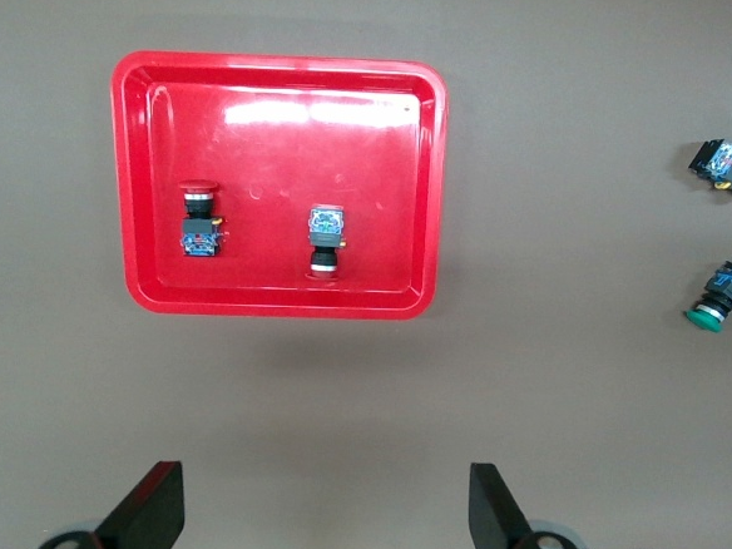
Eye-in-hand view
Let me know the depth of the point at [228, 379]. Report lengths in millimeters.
567

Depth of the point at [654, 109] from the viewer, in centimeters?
52.7

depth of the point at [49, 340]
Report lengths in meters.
0.548

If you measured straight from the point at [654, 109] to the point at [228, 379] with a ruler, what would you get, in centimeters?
56.1

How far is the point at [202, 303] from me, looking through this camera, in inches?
20.5

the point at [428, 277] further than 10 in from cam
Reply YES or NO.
YES

